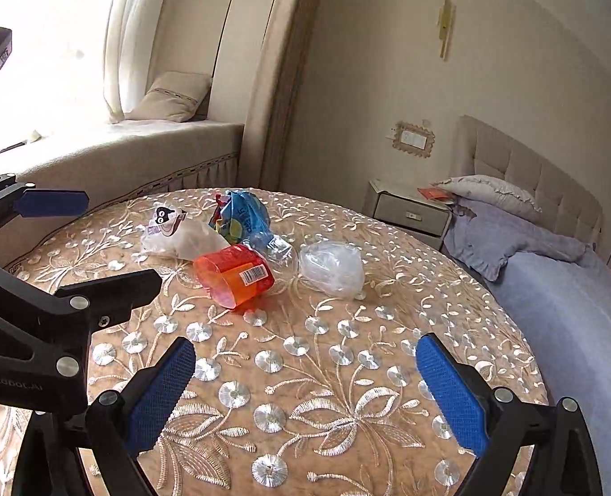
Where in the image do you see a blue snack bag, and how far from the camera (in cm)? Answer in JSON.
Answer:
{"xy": [242, 221], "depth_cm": 35.2}

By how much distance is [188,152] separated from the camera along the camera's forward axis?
79.1 centimetres

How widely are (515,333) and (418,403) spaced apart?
25.3 cm

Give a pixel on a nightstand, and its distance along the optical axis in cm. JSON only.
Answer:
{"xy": [409, 212], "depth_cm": 146.7}

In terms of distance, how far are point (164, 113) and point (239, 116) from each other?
0.389 m

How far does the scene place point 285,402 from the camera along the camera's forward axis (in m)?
0.189

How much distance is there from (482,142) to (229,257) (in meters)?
1.846

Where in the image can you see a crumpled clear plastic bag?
(331,266)

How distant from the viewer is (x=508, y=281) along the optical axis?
0.861 metres

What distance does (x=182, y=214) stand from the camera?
30.2cm

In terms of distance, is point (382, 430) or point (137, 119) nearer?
point (382, 430)

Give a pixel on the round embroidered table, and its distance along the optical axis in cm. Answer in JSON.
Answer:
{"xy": [307, 395], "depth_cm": 19.9}

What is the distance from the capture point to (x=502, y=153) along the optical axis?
1446 millimetres

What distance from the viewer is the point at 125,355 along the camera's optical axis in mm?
187

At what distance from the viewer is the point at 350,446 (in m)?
0.162

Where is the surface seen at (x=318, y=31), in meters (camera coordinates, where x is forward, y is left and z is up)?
(1.328, -0.081, 1.369)

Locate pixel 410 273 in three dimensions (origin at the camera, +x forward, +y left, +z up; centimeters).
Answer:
(42.3, -17.0, -4.0)

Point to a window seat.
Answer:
[128,149]

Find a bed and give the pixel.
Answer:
(575,292)

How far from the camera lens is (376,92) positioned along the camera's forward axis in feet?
4.912

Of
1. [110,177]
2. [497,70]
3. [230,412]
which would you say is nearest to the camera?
[230,412]

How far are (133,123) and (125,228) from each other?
85.9cm

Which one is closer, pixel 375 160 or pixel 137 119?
pixel 137 119
